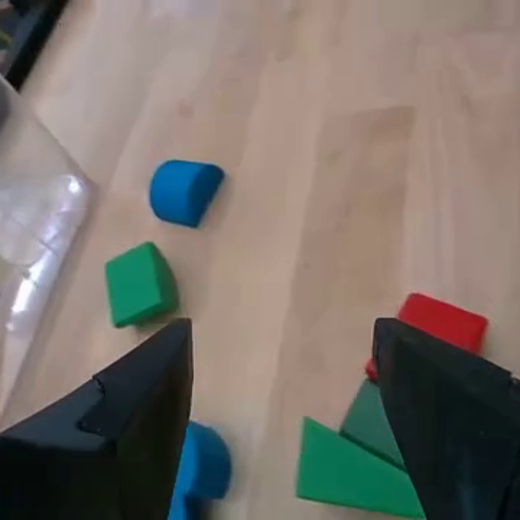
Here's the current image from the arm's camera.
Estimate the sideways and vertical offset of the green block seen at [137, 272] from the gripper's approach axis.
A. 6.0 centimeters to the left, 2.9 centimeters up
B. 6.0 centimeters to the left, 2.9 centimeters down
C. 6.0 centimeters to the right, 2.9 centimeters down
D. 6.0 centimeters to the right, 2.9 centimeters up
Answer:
B. 6.0 centimeters to the left, 2.9 centimeters down
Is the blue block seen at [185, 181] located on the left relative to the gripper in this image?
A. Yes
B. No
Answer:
A. Yes
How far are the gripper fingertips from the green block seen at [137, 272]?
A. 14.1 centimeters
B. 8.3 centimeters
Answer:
A. 14.1 centimeters
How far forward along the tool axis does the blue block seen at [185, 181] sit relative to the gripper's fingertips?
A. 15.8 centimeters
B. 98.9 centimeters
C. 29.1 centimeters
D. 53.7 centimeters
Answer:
A. 15.8 centimeters
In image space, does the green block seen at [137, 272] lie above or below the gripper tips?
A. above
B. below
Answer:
A. above
